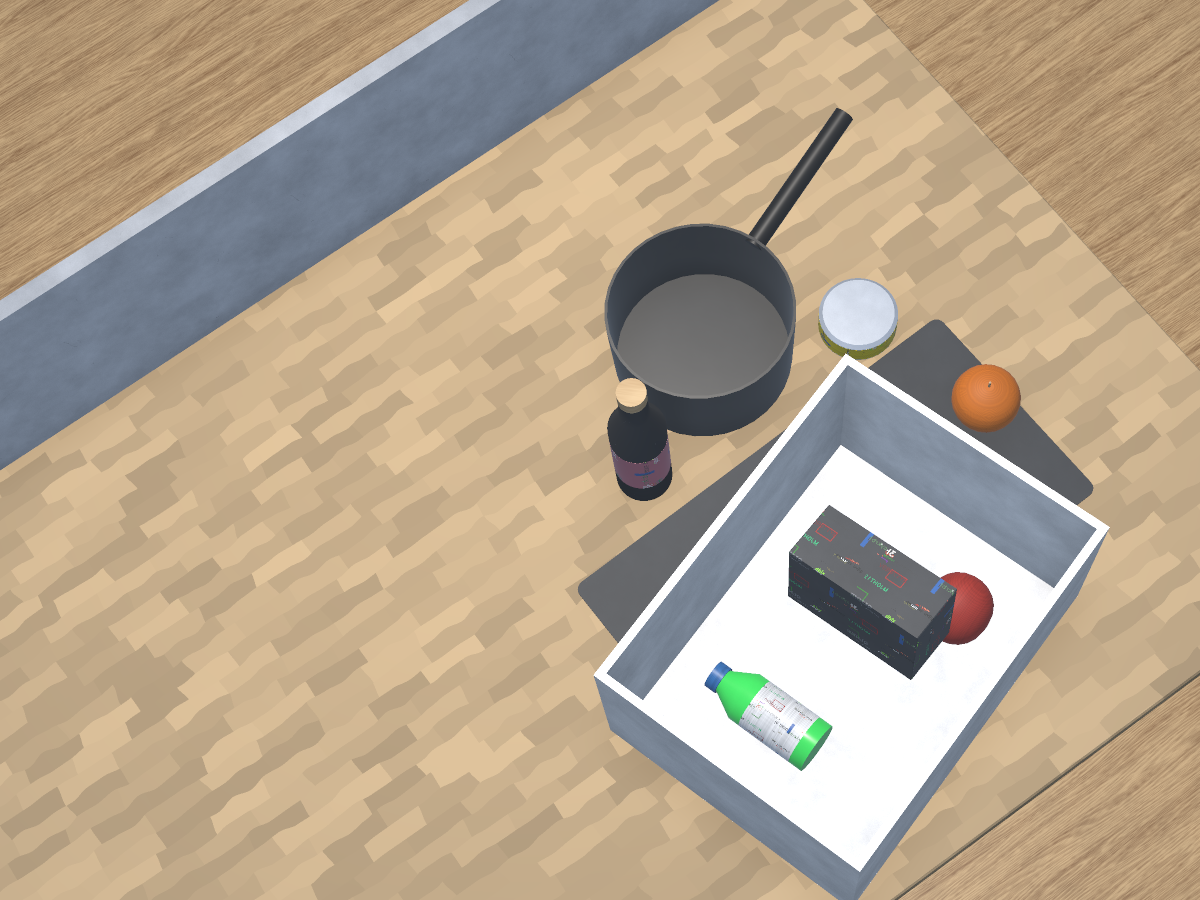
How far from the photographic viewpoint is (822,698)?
213.7cm

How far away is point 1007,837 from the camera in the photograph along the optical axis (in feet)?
9.176

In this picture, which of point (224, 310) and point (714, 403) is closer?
point (714, 403)

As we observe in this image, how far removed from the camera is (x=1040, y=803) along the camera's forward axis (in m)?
2.810

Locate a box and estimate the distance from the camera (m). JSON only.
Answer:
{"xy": [870, 591], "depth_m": 1.990}

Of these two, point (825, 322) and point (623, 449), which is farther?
point (825, 322)

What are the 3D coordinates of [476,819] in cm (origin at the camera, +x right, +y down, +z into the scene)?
(-12.5, 37.4, 212.4)

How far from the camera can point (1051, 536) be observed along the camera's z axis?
2045 mm

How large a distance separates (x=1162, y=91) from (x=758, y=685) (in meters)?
1.502

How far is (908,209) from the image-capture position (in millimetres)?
2331

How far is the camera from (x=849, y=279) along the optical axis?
227.1cm

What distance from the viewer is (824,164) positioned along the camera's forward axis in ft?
7.738

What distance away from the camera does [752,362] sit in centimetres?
227.5

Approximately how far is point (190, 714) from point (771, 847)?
61.8 cm

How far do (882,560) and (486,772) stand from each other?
466 mm

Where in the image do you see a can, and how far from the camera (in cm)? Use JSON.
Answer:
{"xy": [858, 318], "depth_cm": 225.0}

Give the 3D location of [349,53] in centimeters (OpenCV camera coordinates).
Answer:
(-39.5, -62.6, 330.9)

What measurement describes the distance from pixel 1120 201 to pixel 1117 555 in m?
1.085

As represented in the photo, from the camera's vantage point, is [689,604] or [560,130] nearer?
[689,604]
